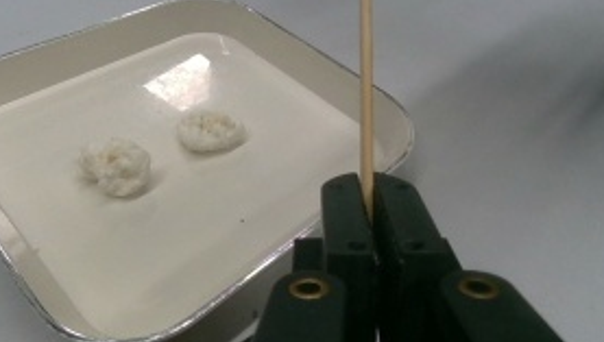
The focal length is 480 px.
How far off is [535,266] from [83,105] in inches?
7.72

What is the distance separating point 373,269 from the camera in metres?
0.074

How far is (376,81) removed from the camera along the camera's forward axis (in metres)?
0.244

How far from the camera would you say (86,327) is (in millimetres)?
140

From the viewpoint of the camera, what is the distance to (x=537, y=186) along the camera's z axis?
0.653 ft

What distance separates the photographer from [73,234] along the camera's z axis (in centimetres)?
16.4

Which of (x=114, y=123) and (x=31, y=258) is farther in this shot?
(x=114, y=123)

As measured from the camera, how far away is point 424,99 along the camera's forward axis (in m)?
0.236

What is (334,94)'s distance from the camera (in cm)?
22.0

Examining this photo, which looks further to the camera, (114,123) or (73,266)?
(114,123)

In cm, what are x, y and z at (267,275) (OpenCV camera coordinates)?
(-1.1, 3.3, 14.9)

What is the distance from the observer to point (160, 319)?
146 millimetres

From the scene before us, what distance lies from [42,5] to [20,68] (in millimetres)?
81

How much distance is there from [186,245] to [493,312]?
0.401ft

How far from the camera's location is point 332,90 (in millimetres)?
221

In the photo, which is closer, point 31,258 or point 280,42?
point 31,258

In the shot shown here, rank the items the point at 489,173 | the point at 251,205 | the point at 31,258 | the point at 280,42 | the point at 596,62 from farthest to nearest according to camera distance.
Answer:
the point at 596,62
the point at 280,42
the point at 489,173
the point at 251,205
the point at 31,258

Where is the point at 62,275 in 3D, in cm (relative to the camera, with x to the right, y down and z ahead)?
(-7.7, 3.4, 15.3)

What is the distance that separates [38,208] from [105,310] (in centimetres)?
5.1

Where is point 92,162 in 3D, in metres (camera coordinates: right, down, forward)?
(-0.076, -0.003, 0.173)

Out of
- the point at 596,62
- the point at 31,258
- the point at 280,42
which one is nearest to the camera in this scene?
the point at 31,258

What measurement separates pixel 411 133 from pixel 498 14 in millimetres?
166

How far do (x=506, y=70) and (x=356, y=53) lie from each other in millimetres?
83
